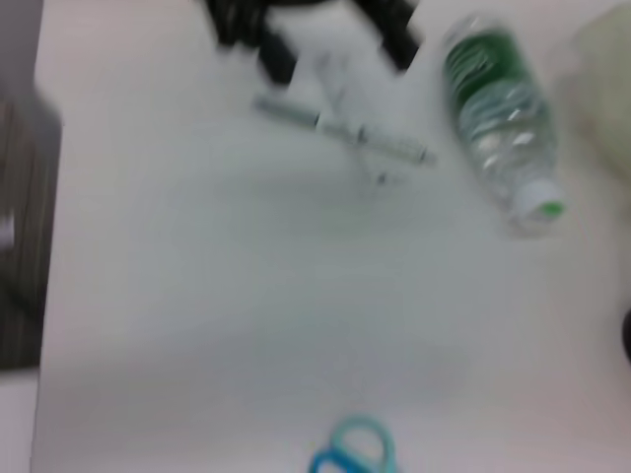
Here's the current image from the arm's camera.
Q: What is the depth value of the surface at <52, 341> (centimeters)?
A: The depth is 33.8 cm.
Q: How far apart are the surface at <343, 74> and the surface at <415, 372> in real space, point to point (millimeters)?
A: Roughly 257 mm in a straight line.
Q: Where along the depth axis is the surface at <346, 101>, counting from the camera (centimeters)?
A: It's roughly 46.7 cm from the lens.
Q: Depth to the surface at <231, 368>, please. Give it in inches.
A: 13.3 in, roughly.
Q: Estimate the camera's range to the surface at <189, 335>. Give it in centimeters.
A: The surface at <189, 335> sits about 34.7 cm away.
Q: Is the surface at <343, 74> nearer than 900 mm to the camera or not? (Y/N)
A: Y.
